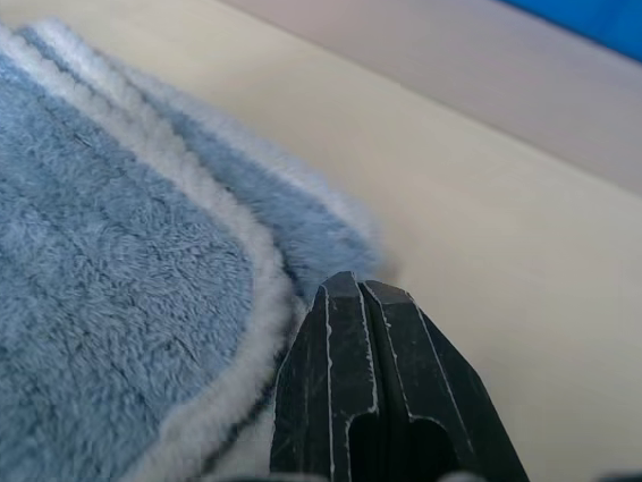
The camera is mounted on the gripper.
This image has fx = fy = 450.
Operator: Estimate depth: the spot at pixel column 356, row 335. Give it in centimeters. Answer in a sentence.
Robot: The depth of the spot at pixel column 356, row 335 is 6.9 centimeters.
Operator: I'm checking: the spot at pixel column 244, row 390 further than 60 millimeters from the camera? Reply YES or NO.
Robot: YES
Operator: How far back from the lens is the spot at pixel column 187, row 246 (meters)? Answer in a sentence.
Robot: The distance from the camera to the spot at pixel column 187, row 246 is 0.101 meters.
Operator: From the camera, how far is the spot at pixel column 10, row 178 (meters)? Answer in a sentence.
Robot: In this image, the depth of the spot at pixel column 10, row 178 is roughly 0.109 meters.
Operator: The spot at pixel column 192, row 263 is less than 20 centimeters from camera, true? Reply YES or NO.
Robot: YES
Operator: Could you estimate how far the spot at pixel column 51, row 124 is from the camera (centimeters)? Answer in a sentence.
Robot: In this image, the depth of the spot at pixel column 51, row 124 is roughly 12.1 centimeters.
